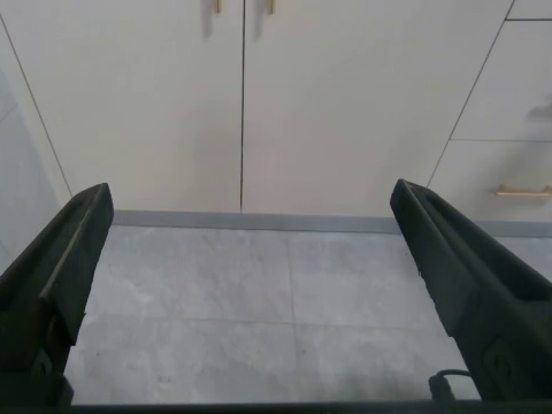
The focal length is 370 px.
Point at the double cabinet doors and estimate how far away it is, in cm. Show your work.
Pixel: (343, 92)
Opposite edges: (39, 108), (461, 108)
Span in pixels = 461 - 39 = 422 px
Real span: about 84.1 cm
Depth = focal length * real span / span in pixels = 370 * 84.1 / 422 = 73.7 cm
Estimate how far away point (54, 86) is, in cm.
73.1
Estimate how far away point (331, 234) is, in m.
1.060
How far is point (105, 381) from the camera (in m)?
0.759
